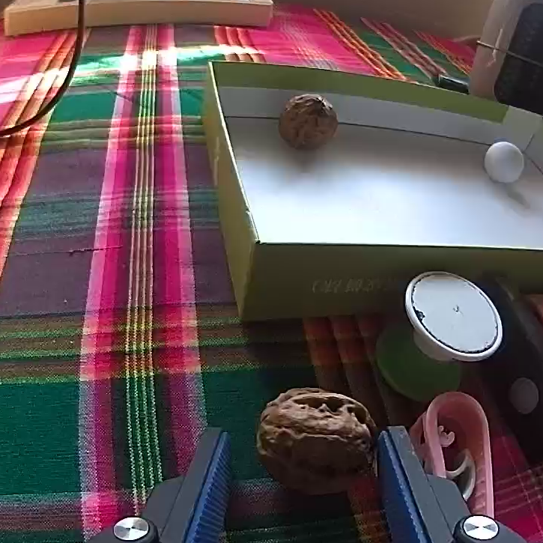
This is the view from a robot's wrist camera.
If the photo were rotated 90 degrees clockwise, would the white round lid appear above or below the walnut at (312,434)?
below
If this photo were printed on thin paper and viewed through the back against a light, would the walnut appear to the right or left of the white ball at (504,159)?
right
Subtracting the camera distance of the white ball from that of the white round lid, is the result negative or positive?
negative
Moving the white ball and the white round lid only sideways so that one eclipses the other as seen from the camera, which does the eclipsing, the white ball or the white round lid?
the white round lid
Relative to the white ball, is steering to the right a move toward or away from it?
toward
